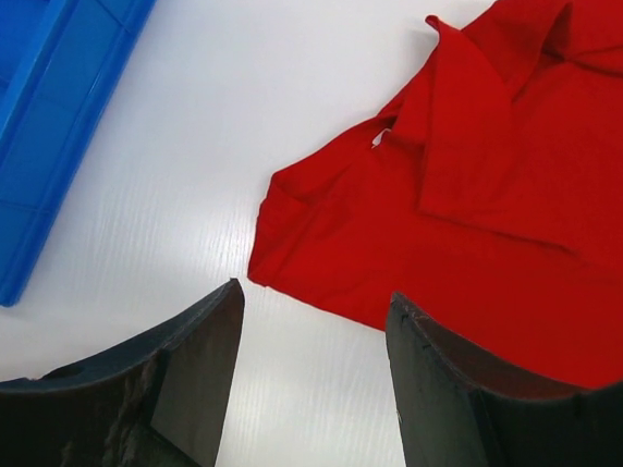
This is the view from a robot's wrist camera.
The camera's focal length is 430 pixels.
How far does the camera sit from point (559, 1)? 27.2 centimeters.
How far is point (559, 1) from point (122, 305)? 38.5 centimeters.
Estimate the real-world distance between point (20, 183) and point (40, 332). 12.6 centimeters.
